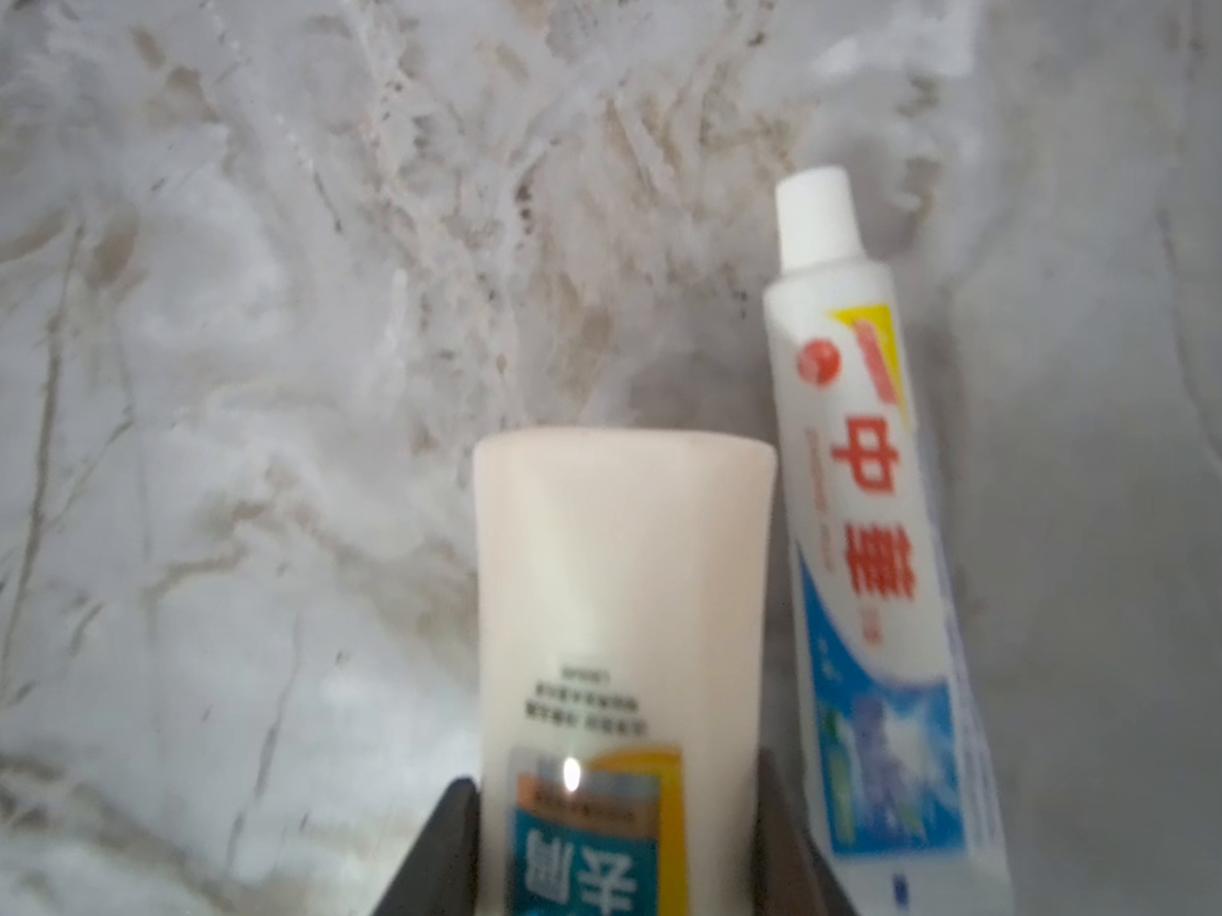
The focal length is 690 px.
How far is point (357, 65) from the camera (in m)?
0.133
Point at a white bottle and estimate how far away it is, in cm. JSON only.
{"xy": [664, 696], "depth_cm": 7.6}
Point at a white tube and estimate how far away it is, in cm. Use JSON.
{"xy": [897, 760], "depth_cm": 10.0}
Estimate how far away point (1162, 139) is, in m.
0.108
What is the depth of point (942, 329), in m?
0.111
